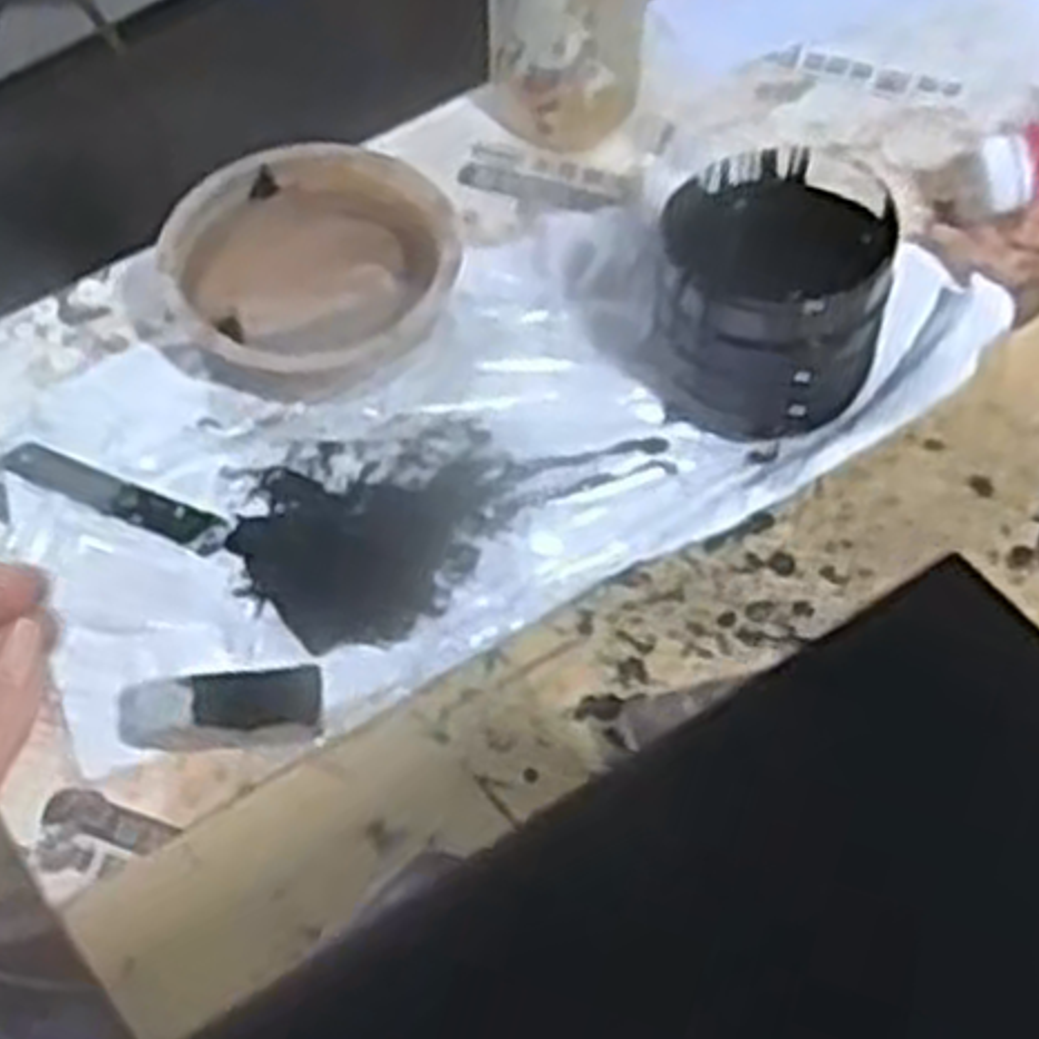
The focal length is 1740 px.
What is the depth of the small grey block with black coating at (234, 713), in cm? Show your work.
Edge pixels: (118, 722), (324, 700)
True span ≈ 7.7 cm
Span in pixels = √((324 - 118)² + (722 - 700)²) = 207 px
Depth = focal length · true span / span in pixels = 1740 · 7.7 / 207 = 64.7 cm
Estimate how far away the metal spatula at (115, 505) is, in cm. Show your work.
Edge pixels: (3, 455), (228, 542)
True span ≈ 10.0 cm
Span in pixels = √((228 - 3)² + (542 - 455)²) = 241 px
Depth = focal length · true span / span in pixels = 1740 · 10.0 / 241 = 72.2 cm
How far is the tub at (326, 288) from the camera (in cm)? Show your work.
Edge pixels: (153, 268), (460, 268)
True span ≈ 13.3 cm
Span in pixels = 460 - 153 = 307 px
Depth = focal length · true span / span in pixels = 1740 · 13.3 / 307 = 75.4 cm
